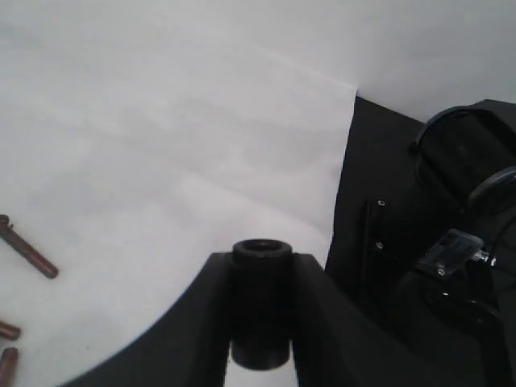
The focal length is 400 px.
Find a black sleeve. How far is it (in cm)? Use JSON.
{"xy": [260, 306], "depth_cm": 10.3}
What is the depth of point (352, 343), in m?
0.07
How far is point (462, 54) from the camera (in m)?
0.60
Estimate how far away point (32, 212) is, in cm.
36.7
